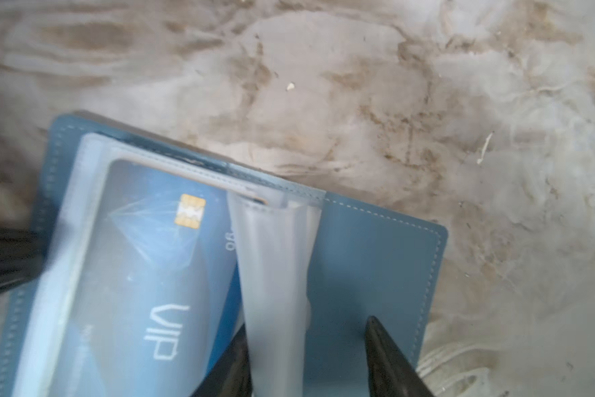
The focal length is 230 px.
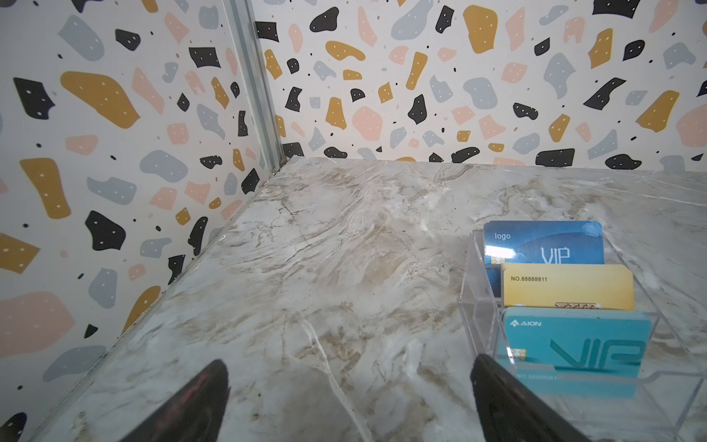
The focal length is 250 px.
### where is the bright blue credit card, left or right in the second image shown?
right

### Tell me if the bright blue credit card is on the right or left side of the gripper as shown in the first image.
left

